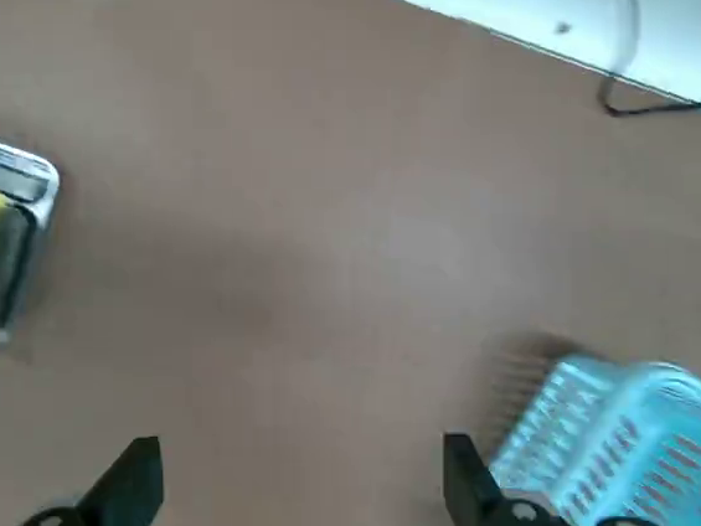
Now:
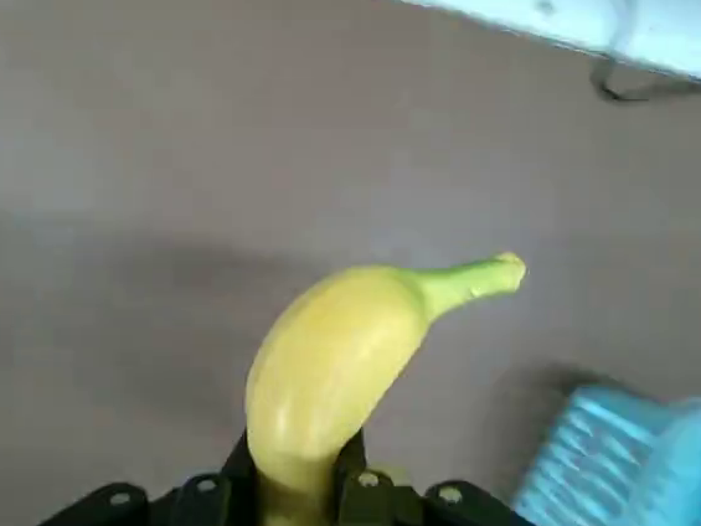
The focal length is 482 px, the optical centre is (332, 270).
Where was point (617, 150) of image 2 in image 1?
[611, 158]
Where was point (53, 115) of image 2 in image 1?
[138, 92]
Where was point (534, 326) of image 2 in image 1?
[527, 301]
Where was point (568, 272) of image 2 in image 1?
[560, 257]
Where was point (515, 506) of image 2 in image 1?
[498, 447]
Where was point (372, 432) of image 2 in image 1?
[386, 378]
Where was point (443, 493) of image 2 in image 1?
on the gripper
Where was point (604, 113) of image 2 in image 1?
[604, 125]
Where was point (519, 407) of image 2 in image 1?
[509, 366]
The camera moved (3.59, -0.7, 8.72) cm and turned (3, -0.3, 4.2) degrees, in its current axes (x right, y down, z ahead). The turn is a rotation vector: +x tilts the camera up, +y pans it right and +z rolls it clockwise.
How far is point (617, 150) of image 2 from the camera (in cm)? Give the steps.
In image 1: (611, 158)
Lens distortion: small
Without the rotation = (611, 158) rotated by (-3, 0.3, -4.2) degrees = (603, 164)
Disparity in x = 603 - 617 = -14 px
Pixels from centre = 603 - 332 = 271 px
Depth = (focal length * move right - pixels from centre * move ahead) / disparity = (482 * 3.59 - 271 * 8.72) / (-14) = (1730.38 - 2363.12) / (-14) = -632.74 / (-14) = 45.2 cm
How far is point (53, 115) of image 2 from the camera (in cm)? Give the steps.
In image 1: (138, 92)
Lens distortion: small
Without the rotation = (138, 92) rotated by (-3, 0.3, -4.2) degrees = (133, 135)
Disparity in x = 133 - 53 = 80 px
Pixels from centre = 133 - 332 = -199 px
Depth = (focal length * move right - pixels from centre * move ahead) / disparity = (482 * 3.59 - (-199) * 8.72) / 80 = (1730.38 - (-1735.28)) / 80 = 3465.66 / 80 = 43.3 cm
